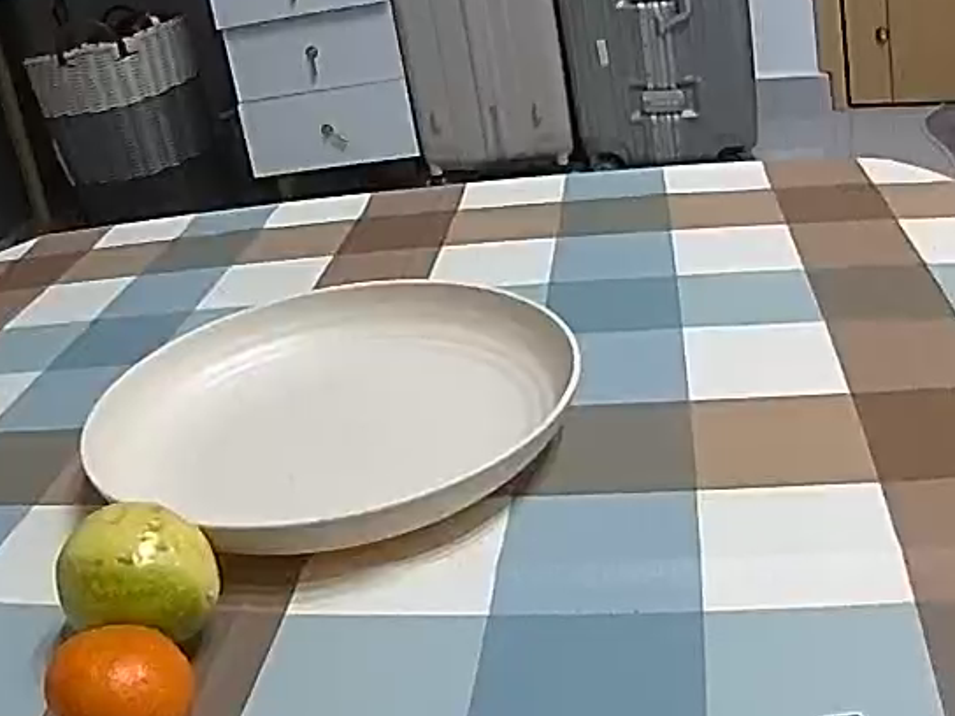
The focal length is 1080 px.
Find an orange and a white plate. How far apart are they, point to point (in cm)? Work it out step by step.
Orange: at (114, 688), depth ≈ 28.1 cm
White plate: at (330, 420), depth ≈ 44.4 cm
Gap in the image plane ≈ 9.3 cm
Depth gap = 44.4 - 28.1 = 16.3 cm
Total distance = sqrt(gap in the image plane^2 + depth gap^2) = sqrt(9.3^2 + 16.3^2) = 18.8 cm
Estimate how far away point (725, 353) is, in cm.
43.8
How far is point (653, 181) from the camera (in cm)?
65.1
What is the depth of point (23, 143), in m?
2.33
